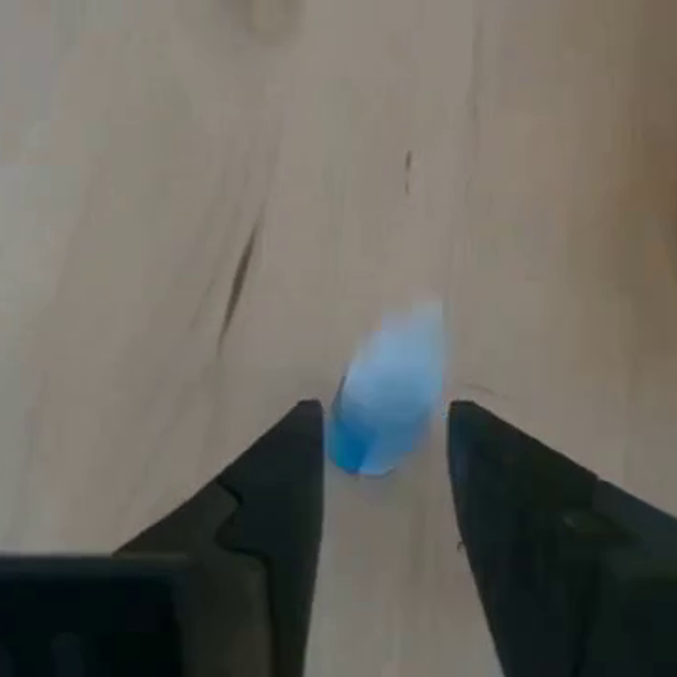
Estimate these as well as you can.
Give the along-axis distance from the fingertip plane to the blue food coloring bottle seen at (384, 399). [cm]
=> Looks like 1.4 cm.
